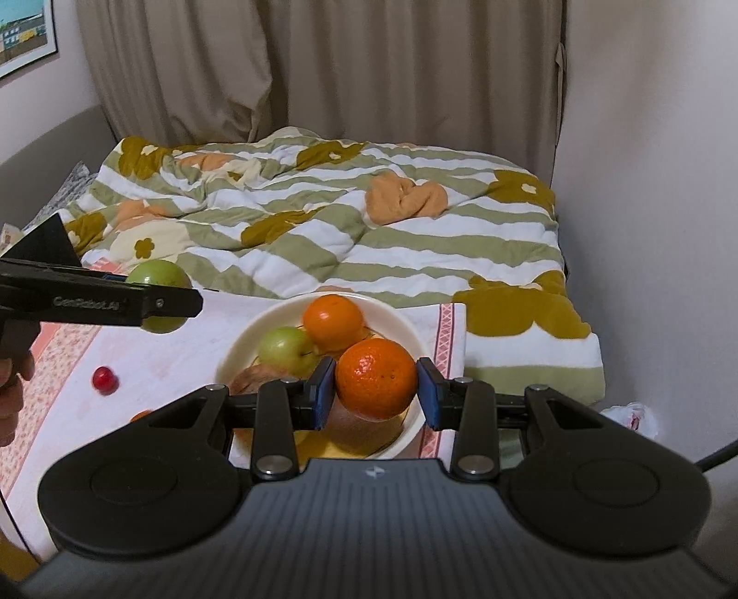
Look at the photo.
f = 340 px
how far between point column 179, row 365 and the striped flowered quilt at column 346, row 231
In m, please. Round it.
Answer: About 0.52 m.
I want to know how far the small red fruit at column 105, row 379 is from the camera. In m, please. Round it.
Answer: About 0.30 m.
How far back from the lens is point column 100, row 148 (m)? Round it.
Answer: About 1.25 m.
Taking the wall at column 646, row 184 as the closer one, how much farther is point column 387, row 51 (m)? Round it.
Answer: About 0.54 m.
Which one is less deep in the scene, the bowl at column 258, row 323 or the striped flowered quilt at column 346, row 231?
Answer: The bowl.
What's nearer the camera in this picture, the white-pink cloth at column 162, row 364 or the orange at column 376, row 378?
Answer: The orange.
